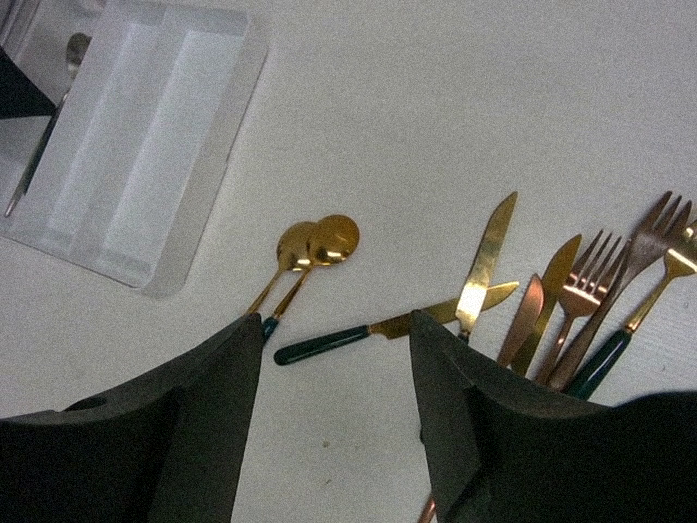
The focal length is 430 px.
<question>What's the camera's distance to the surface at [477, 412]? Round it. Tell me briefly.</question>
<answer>The surface at [477, 412] is at a depth of 7 cm.</answer>
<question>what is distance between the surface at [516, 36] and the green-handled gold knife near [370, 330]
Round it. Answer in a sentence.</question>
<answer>A string stretched from the surface at [516, 36] to the green-handled gold knife near [370, 330] would measure 27 cm.</answer>
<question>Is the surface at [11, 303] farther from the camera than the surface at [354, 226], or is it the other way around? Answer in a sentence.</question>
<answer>From the camera's viewpoint, the farther of the surface at [11, 303] and the surface at [354, 226] is the surface at [11, 303].</answer>
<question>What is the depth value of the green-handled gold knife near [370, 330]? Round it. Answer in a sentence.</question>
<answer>In this image, the depth of the green-handled gold knife near [370, 330] is roughly 34 cm.</answer>
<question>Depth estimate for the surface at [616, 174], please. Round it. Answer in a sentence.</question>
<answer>The surface at [616, 174] has a depth from the camera of 31 cm.</answer>
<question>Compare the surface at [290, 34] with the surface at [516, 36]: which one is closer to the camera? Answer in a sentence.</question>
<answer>From the camera's viewpoint, the closer of the surface at [290, 34] and the surface at [516, 36] is the surface at [516, 36].</answer>
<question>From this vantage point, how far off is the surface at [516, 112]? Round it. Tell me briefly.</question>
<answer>The depth of the surface at [516, 112] is 34 cm.</answer>
